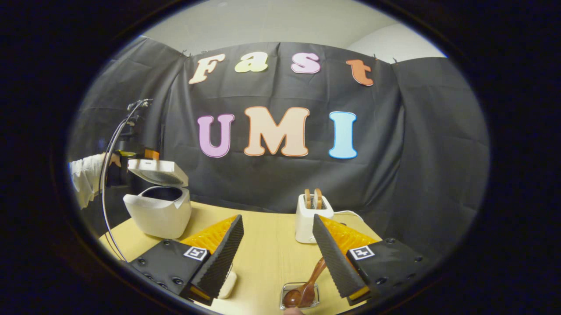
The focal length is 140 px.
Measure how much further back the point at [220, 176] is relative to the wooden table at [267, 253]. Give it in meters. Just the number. 0.43
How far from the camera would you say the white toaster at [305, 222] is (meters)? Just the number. 0.43
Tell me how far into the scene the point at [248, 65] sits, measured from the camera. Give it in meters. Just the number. 0.73
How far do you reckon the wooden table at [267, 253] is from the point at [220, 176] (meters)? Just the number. 0.60
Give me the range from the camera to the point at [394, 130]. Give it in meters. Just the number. 0.70
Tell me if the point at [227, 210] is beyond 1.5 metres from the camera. no
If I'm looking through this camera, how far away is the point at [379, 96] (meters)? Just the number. 0.71
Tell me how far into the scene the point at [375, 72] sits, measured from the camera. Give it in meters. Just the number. 0.69
